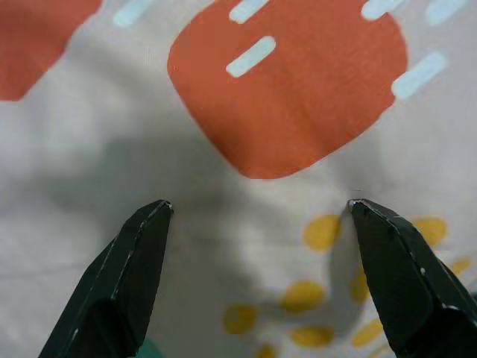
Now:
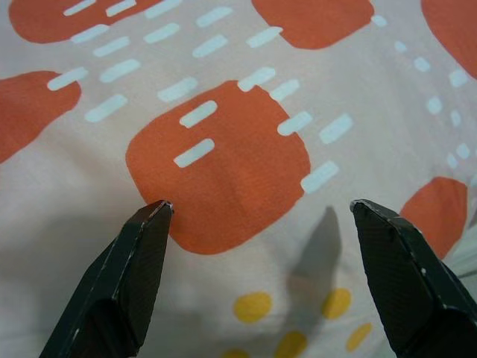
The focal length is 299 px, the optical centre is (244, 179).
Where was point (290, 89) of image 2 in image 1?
out of view
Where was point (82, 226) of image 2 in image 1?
[128, 153]
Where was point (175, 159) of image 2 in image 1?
[227, 67]
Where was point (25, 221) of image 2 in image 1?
[70, 150]
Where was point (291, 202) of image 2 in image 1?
[378, 113]
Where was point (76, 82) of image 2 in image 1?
out of view
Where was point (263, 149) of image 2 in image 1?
[341, 43]
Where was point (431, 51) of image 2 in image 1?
out of view
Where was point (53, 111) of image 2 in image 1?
[76, 17]
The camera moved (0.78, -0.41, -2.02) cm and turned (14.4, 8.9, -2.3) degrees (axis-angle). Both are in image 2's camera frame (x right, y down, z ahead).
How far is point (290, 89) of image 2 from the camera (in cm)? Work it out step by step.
In image 1: out of view, so can't triangulate
Estimated depth ~ 12.7 cm
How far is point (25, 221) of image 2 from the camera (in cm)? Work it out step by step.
In image 1: (70, 150)
Lens distortion: small
Corrected for the turn = (70, 150) rotated by (-14.4, -8.9, 2.3) degrees = (0, 218)
Parallax in x = 0 - 25 = -25 px
Pixels from centre = 0 - 244 = -244 px
Depth = (focal length * move right - pixels from centre * move ahead) / parallax = (299 * 0.78 - (-244) * (-2.02)) / (-25) = (233.22 - 492.88) / (-25) = -259.66 / (-25) = 10.4 cm
